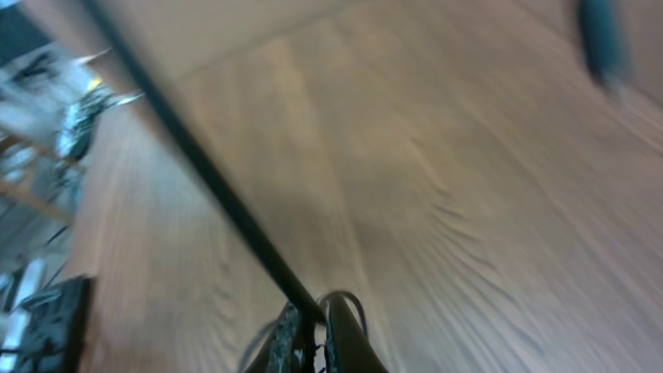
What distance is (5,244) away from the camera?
73.56 inches

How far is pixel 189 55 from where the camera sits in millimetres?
692

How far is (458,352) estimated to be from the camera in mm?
315

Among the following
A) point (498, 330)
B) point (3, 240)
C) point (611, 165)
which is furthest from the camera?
point (3, 240)

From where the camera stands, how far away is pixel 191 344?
38.6 centimetres

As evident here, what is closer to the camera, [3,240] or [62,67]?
[3,240]

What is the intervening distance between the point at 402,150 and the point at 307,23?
397 mm

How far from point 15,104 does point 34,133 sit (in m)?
0.329

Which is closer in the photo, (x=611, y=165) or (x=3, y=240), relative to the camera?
(x=611, y=165)

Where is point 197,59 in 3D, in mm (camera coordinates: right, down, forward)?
(-276, -263, 703)

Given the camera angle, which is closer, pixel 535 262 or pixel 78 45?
pixel 535 262

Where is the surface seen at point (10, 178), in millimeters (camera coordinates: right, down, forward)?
(-1571, -39, 1644)

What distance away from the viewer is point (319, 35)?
659 mm

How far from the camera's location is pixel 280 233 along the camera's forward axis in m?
0.436

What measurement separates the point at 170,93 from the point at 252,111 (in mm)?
229

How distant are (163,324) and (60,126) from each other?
2691mm

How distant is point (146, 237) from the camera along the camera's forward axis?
0.495 m

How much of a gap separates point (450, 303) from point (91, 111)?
291.0 centimetres

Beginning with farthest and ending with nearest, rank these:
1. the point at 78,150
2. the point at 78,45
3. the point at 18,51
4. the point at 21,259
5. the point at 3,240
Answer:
the point at 18,51, the point at 78,150, the point at 3,240, the point at 21,259, the point at 78,45

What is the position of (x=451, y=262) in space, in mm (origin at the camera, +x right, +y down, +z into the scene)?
(124, 79, 360)

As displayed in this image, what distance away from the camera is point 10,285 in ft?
5.424

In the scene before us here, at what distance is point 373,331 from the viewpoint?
34.3 centimetres

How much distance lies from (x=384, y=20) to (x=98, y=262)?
61.5cm
